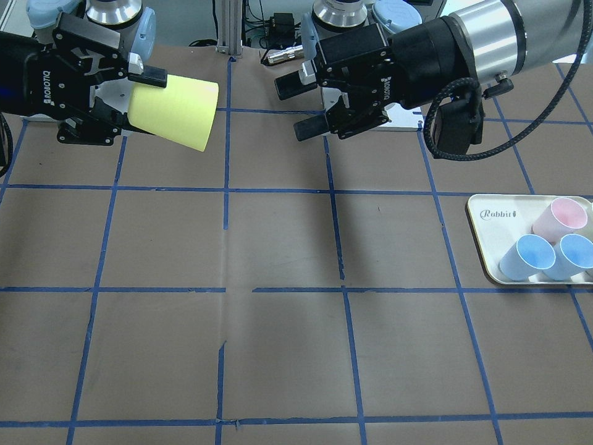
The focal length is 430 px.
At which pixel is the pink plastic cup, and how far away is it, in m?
(563, 217), 0.922 m
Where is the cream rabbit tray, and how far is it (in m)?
(498, 221), 0.954 m
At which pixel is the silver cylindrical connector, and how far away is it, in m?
(276, 57), 1.166 m
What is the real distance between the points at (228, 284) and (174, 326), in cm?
13.2
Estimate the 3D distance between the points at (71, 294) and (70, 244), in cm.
11.3
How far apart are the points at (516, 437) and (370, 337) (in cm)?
28.7
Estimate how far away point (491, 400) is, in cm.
77.1
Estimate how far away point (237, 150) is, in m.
1.030
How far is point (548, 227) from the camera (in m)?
0.898
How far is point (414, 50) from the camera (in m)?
0.398
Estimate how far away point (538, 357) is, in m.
0.814
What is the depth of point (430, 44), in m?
0.394
